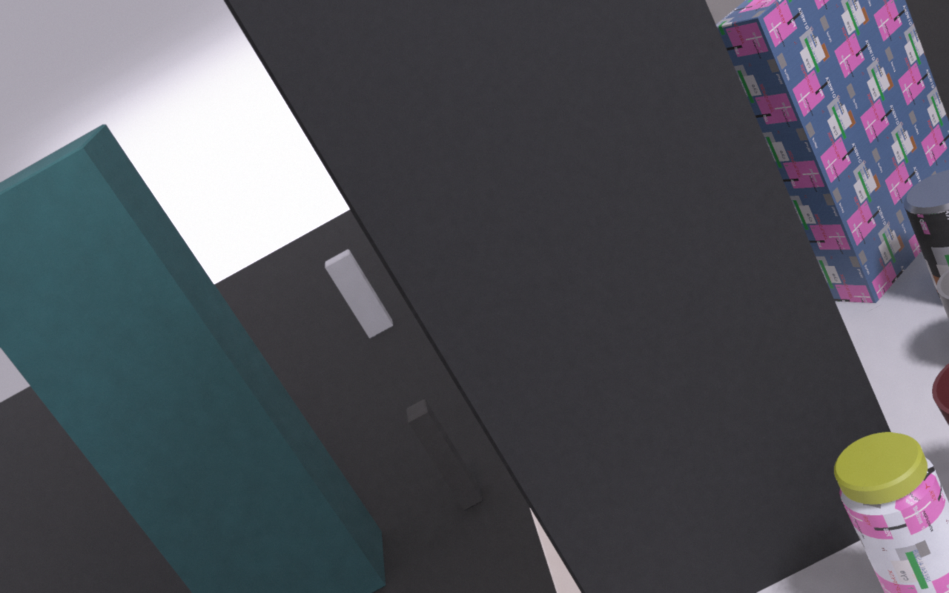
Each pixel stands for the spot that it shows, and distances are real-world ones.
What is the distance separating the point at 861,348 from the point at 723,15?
4171 mm

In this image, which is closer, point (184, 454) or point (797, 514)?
point (797, 514)

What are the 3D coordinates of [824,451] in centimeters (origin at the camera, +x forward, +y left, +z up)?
(79.6, -25.4, -11.2)

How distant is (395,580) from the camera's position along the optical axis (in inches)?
96.08

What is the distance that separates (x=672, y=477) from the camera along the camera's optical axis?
790 mm

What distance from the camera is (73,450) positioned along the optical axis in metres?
4.330

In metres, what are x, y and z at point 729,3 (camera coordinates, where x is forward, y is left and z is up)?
(4.857, -1.132, 1.299)

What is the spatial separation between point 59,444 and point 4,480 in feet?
0.834

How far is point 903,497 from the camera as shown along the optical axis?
0.683m

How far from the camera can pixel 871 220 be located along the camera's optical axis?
1.079 m

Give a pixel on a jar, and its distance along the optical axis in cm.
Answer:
(897, 511), 68.3 cm

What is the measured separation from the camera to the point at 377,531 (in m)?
2.611

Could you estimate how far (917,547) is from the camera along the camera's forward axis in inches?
27.32

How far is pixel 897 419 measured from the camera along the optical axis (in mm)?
924

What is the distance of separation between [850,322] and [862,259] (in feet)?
0.205

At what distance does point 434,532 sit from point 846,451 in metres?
1.891
